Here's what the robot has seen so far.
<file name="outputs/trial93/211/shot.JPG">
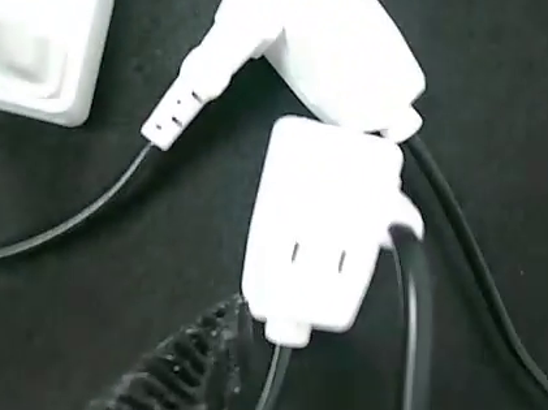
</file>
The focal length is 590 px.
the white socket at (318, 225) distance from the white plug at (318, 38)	4.3 cm
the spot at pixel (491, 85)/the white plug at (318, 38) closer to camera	the white plug at (318, 38)
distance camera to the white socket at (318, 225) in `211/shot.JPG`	13.0 cm
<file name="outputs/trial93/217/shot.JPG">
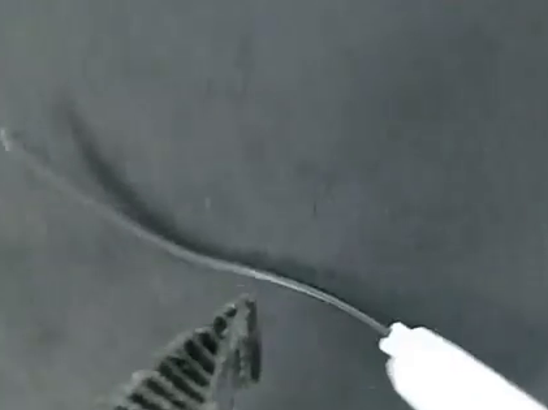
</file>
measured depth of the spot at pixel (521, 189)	18.3 cm
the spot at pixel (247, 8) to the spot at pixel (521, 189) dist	10.0 cm
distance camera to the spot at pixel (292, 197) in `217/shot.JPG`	17.8 cm
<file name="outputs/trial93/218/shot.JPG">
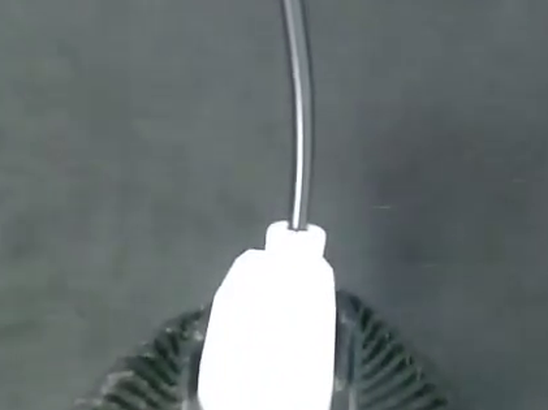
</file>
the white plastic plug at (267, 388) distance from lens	10.7 cm
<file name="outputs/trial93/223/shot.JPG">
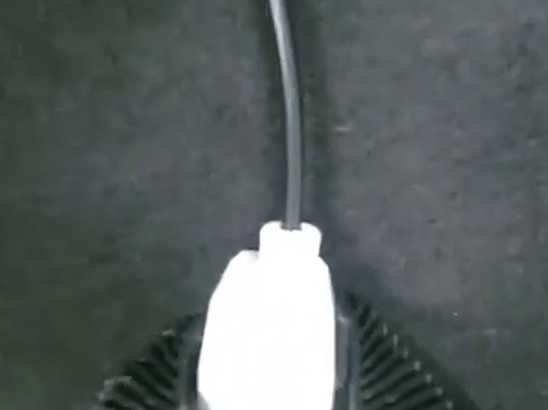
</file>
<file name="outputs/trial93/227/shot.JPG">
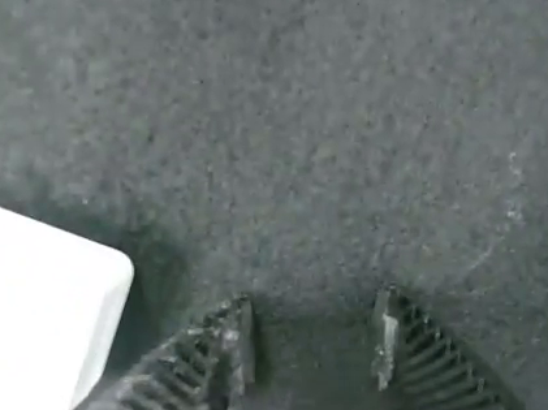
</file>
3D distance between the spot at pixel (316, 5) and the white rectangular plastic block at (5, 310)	7.6 cm
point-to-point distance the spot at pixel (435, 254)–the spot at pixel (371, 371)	2.8 cm
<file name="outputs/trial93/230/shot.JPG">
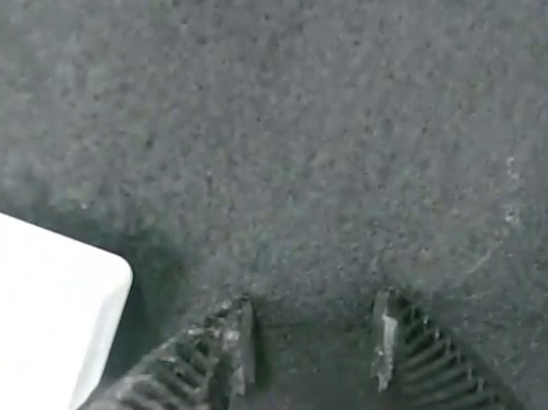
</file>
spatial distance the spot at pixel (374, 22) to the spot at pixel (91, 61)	5.3 cm
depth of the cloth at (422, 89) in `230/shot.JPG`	11.2 cm
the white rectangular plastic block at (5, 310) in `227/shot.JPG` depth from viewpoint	10.2 cm
